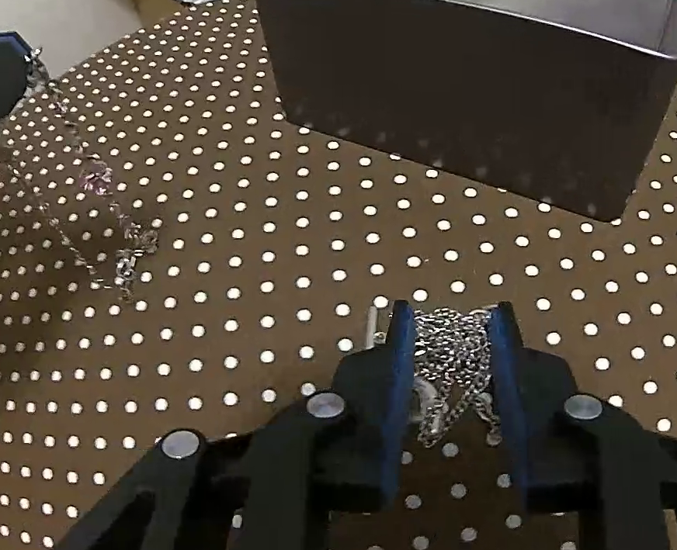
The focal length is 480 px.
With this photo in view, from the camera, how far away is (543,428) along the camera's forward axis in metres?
0.072

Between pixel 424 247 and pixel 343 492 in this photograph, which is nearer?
pixel 343 492

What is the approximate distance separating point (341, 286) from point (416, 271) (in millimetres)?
24

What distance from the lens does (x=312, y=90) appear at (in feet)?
0.560

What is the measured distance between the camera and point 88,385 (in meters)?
0.146

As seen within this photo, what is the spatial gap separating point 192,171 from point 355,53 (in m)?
0.086

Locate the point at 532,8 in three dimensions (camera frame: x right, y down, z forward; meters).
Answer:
(0.084, -0.120, 0.180)

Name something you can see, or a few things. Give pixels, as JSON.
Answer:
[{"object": "thin silver chain", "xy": [98, 178]}]

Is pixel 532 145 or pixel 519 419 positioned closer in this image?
pixel 519 419

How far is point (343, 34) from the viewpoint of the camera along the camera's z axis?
0.461ft

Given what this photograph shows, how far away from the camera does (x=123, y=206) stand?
0.186 meters

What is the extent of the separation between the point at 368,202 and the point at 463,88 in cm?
5.3

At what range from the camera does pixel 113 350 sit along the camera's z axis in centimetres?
15.2

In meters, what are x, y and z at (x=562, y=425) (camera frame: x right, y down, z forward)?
(0.035, 0.026, 0.071)

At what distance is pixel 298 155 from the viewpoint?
7.25 inches

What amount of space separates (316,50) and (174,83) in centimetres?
11.3

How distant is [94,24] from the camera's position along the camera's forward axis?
0.824 meters

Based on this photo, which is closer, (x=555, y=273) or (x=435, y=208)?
(x=555, y=273)
